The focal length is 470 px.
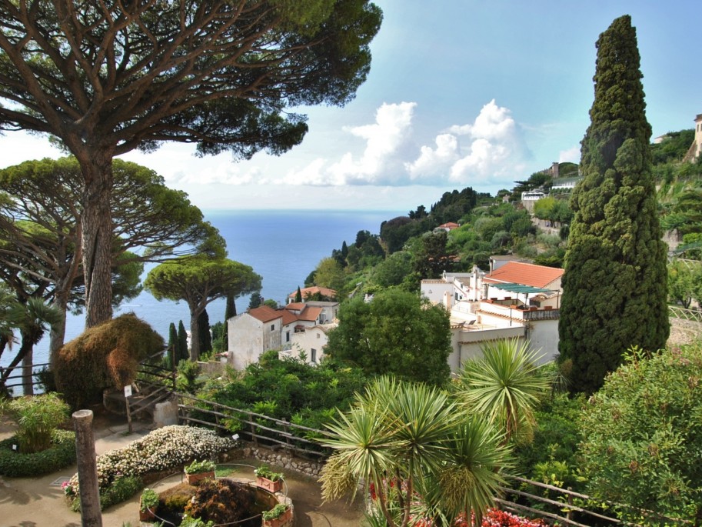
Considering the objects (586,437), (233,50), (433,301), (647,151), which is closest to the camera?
(586,437)

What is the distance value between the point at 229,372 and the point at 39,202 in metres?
7.75

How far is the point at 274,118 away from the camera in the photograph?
11.5m

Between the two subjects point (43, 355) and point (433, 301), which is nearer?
point (43, 355)

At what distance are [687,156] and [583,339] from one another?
4015cm

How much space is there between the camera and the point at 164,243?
56.1ft

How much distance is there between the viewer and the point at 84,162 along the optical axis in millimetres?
8741

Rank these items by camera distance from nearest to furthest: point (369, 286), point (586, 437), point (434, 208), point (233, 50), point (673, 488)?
point (673, 488) → point (586, 437) → point (233, 50) → point (369, 286) → point (434, 208)

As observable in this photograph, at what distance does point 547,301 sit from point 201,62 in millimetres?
17973

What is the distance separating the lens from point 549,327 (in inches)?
726

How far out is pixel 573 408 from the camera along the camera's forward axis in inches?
369

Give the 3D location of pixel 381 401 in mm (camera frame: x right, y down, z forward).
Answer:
(274, 1224, 4119)

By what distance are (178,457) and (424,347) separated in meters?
8.62

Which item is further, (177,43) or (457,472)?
(177,43)

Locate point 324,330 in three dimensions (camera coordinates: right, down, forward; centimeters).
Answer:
(-111, 287, 2005)

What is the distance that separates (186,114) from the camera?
35.7 ft

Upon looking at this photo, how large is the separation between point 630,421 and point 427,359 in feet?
31.1

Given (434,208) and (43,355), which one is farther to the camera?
(434,208)

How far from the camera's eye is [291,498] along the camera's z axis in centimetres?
590

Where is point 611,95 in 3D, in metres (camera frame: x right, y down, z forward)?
(7.68, -4.96, 13.55)

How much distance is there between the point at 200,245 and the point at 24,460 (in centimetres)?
1087

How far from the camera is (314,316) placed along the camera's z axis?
34.5 m

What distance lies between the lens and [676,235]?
28.7 meters
